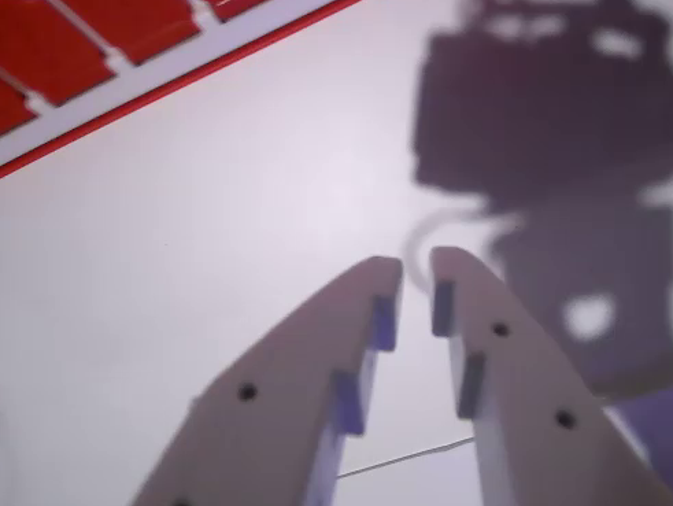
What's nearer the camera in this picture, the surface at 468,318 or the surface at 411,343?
the surface at 468,318

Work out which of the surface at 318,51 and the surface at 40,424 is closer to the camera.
the surface at 318,51

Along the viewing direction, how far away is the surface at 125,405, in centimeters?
22.0 cm

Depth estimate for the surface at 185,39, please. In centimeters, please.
14.4 cm

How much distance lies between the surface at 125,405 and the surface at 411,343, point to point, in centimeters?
12.8 cm

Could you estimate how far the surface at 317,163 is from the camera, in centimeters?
16.9 cm

